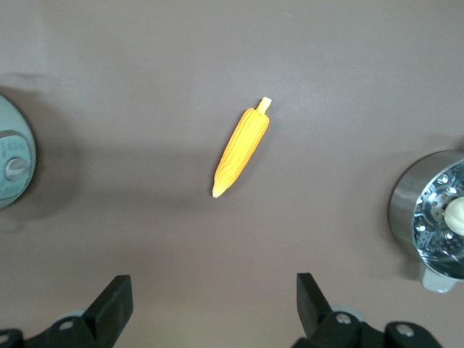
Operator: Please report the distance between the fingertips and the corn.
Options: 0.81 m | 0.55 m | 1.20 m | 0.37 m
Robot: 0.37 m
